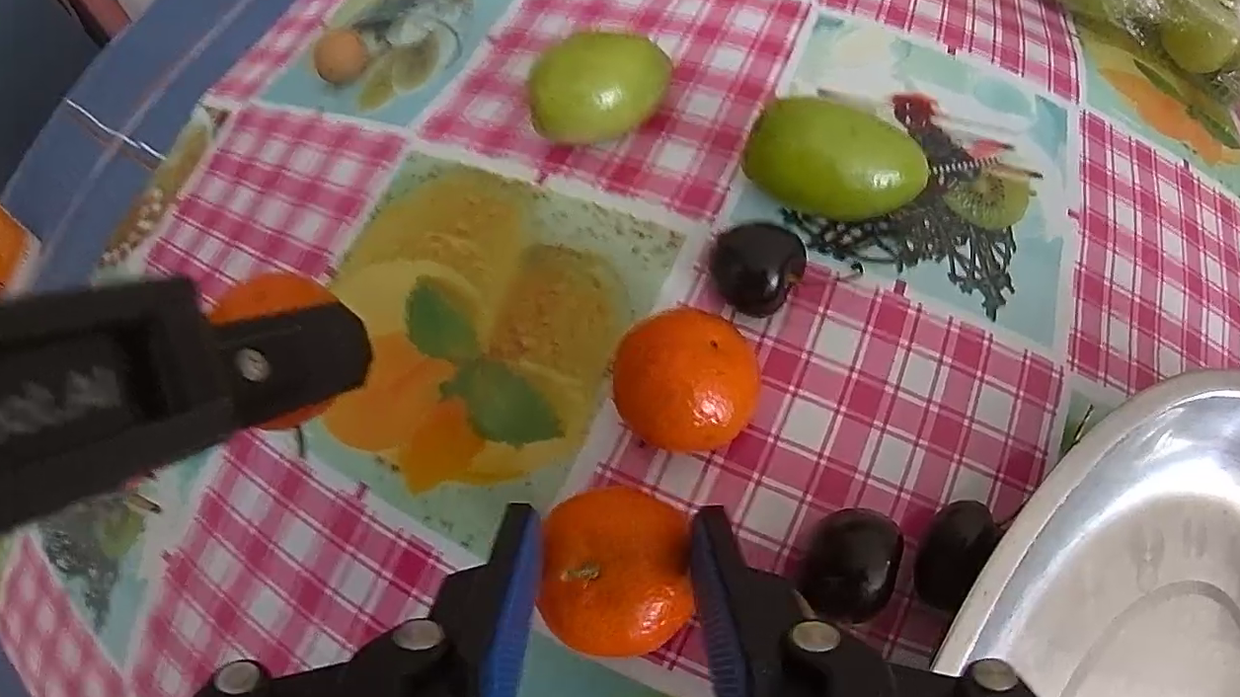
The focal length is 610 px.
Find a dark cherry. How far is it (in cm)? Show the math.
Position in the image: (758, 260)
Edges: (727, 302), (780, 226)
Apparent span = sqrt((780 - 727)**2 + (302 - 226)**2) = 93 px
Actual span ~ 2.6 cm
Distance from the camera = focal length * actual span / apparent span = 610 * 2.6 / 93 = 17.1 cm
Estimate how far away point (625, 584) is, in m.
0.122
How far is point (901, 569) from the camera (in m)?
0.142
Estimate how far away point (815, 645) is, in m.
0.075
